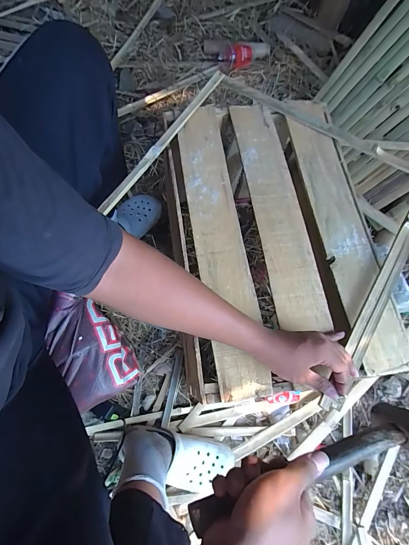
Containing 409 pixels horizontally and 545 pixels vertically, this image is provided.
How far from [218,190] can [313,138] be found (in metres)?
0.24

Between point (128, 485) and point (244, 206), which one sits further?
point (244, 206)

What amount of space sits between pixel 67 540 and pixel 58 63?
626 mm

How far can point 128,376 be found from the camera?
1.876ft

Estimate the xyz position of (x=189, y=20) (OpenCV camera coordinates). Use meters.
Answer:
(-0.057, -0.920, 1.100)

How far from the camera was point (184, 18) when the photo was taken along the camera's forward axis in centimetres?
111.9

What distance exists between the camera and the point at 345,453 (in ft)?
1.00

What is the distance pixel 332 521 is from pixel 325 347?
576 mm

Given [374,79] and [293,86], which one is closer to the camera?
[374,79]

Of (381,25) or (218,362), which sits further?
(381,25)

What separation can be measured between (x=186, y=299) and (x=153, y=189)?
68.1 cm

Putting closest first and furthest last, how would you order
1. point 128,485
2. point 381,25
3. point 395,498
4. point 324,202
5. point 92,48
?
1. point 92,48
2. point 128,485
3. point 324,202
4. point 395,498
5. point 381,25

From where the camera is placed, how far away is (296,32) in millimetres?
1115

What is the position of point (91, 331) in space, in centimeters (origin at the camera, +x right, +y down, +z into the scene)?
(-22.1, 11.6, 55.5)

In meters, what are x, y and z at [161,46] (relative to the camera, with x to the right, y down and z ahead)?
(-0.159, -0.808, 1.070)

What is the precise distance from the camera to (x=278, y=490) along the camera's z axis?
243 millimetres

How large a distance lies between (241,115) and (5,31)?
0.97 meters

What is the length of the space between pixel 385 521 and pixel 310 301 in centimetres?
64.1

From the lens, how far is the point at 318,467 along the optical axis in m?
0.28

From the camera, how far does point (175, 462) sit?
0.63 metres

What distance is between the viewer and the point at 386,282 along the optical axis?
0.52 metres

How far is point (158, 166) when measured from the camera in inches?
38.22

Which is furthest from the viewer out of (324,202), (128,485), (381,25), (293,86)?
(293,86)
